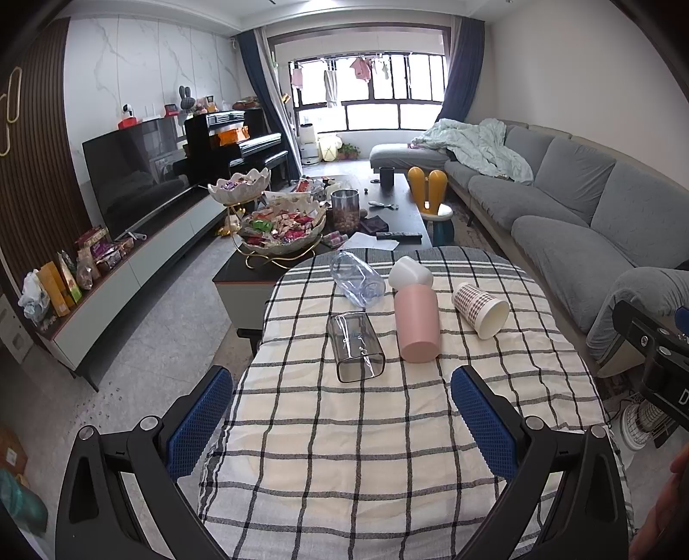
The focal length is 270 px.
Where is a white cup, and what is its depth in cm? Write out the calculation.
Pixel: (405, 273)
Opposite edges: (389, 274), (429, 270)
Size in the image = √((429 - 389)² + (274 - 270)²) = 40 px
Physical size ≈ 7.3 cm
Distance = focal length × physical size / size in the image = 270 × 7.3 / 40 = 49.3 cm
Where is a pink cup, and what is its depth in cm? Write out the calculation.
Pixel: (417, 318)
Opposite edges: (396, 325), (439, 321)
Size in the image = √((439 - 396)² + (325 - 321)²) = 43 px
Physical size ≈ 6.5 cm
Distance = focal length × physical size / size in the image = 270 × 6.5 / 43 = 40.8 cm
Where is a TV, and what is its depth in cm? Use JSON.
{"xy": [137, 166], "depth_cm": 134.9}
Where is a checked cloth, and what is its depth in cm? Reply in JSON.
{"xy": [319, 467], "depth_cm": 26.5}
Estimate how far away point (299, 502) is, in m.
0.227
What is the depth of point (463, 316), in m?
0.444
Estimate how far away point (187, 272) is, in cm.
164.8
